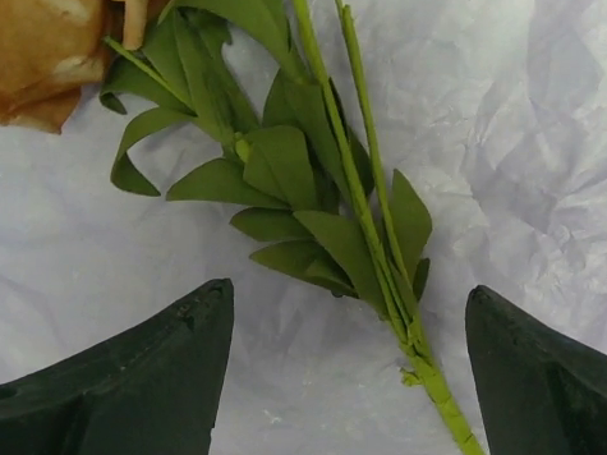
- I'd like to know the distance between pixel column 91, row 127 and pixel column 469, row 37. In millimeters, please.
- 115 mm
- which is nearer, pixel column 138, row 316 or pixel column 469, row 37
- pixel column 469, row 37
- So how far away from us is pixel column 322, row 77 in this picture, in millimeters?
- 152 mm
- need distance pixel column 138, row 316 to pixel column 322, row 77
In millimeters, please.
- 99 mm
